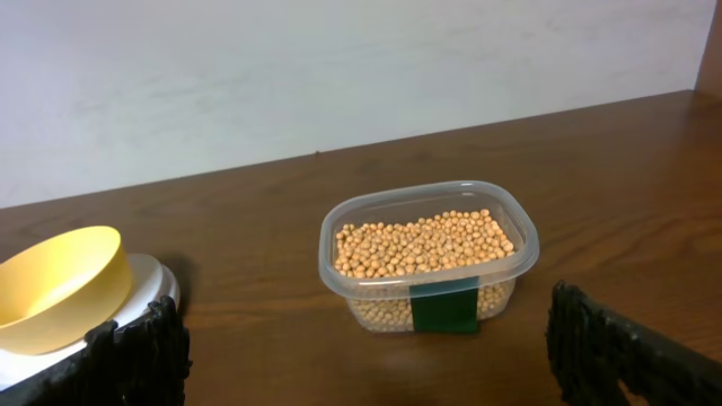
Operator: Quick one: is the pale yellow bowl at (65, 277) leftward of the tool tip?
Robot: yes
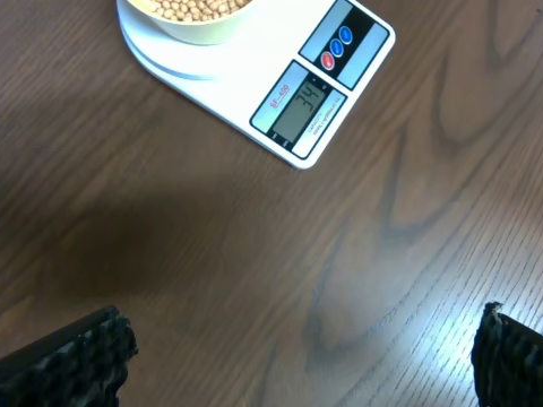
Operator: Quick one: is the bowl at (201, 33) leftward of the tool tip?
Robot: yes
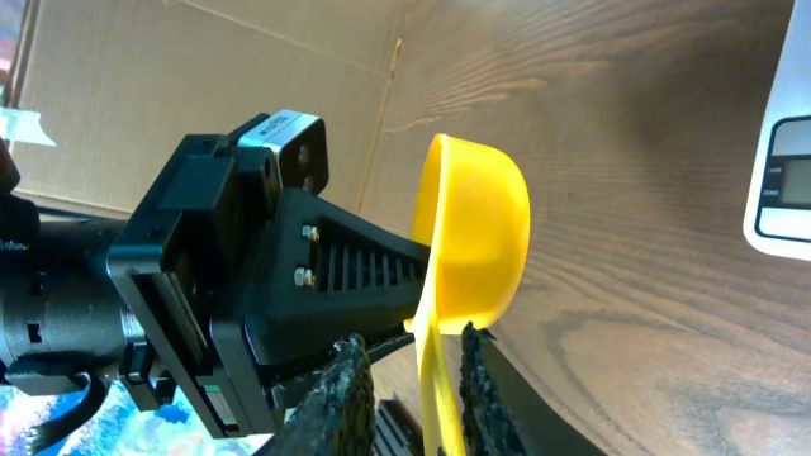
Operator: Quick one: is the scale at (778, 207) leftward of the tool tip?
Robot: no
